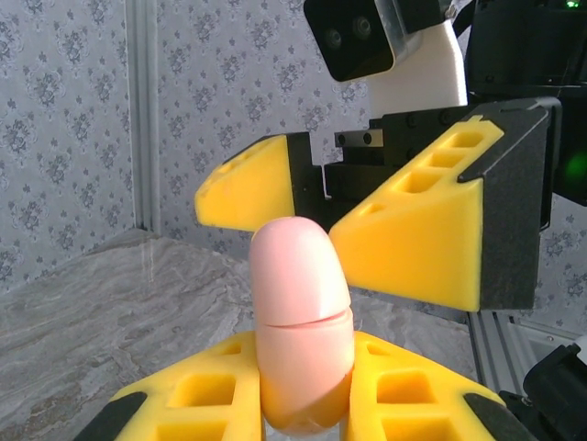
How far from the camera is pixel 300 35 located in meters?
0.626

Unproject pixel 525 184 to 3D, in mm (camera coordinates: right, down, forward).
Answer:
(61, -10, 96)

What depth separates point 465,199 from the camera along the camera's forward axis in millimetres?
84

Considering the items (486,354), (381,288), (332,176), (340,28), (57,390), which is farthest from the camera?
(486,354)

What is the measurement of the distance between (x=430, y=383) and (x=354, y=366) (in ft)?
0.047

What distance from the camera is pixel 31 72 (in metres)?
0.534

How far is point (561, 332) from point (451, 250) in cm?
73.8

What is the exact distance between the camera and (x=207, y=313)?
0.573 m

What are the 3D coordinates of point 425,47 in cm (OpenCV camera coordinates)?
(5.5, -7.5, 15.4)

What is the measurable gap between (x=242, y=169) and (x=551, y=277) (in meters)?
0.670

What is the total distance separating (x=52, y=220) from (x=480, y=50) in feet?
2.261

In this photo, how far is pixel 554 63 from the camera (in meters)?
0.177

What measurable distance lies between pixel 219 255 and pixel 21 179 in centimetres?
35.4

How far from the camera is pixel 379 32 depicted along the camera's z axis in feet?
0.483

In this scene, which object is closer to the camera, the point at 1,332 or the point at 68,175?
the point at 1,332

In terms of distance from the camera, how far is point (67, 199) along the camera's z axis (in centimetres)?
64.4

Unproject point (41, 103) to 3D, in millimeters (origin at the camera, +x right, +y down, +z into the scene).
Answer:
(-402, -184, 558)

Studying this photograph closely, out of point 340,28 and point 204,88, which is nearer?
point 340,28

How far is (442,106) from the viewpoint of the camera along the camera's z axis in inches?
6.24

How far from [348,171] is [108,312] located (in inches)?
19.66

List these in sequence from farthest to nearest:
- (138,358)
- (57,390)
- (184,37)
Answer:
(184,37)
(138,358)
(57,390)

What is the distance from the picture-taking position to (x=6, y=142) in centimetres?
52.3
